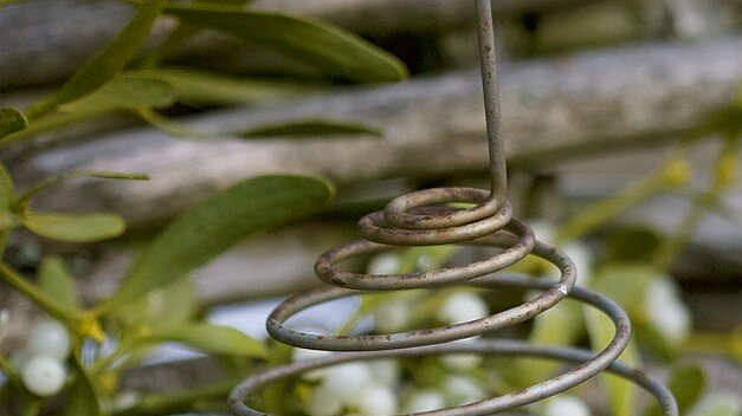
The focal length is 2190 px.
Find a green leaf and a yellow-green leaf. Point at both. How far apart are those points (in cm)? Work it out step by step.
Green leaf: pixel (301, 41), depth ≈ 54.8 cm
Yellow-green leaf: pixel (221, 227), depth ≈ 54.2 cm
Offset across the image ≈ 5.1 cm
Depth offset = 54.8 − 54.2 = 0.6 cm
Straight-line distance = √(offset across the image² + depth offset²) = √(5.1² + 0.6²) = 5.1 cm
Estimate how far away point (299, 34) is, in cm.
54.5
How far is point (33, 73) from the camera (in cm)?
61.0
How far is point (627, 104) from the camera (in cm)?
69.1
